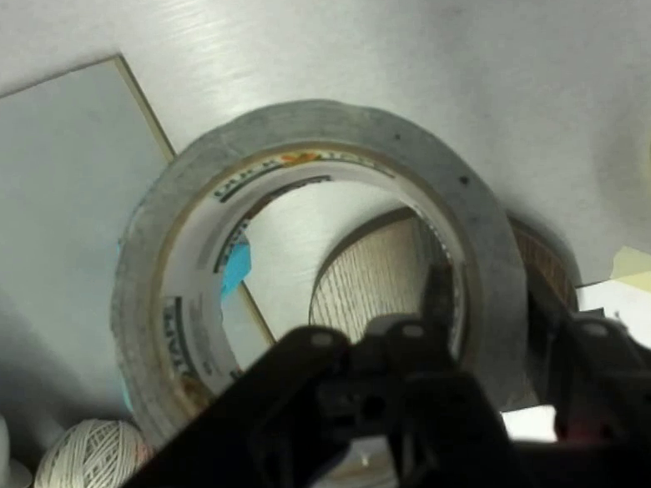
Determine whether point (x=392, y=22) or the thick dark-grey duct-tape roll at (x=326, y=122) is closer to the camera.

thick dark-grey duct-tape roll at (x=326, y=122)

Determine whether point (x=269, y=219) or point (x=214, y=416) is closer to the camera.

point (x=214, y=416)

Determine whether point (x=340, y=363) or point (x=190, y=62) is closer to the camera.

point (x=340, y=363)

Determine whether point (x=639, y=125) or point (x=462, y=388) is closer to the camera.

point (x=462, y=388)

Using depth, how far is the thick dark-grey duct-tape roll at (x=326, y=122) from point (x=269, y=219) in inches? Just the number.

9.2

